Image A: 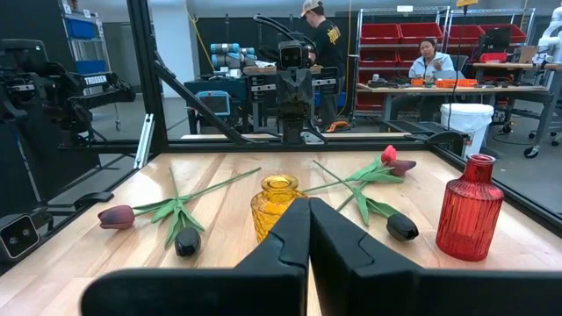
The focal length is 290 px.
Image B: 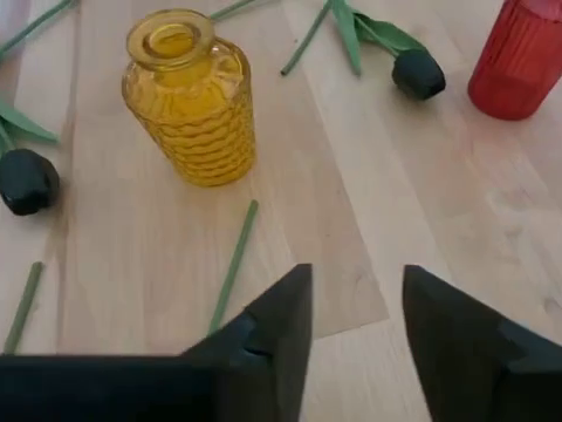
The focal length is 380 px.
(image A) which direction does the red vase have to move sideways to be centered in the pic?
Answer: Left
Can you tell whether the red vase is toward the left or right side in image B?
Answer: Right
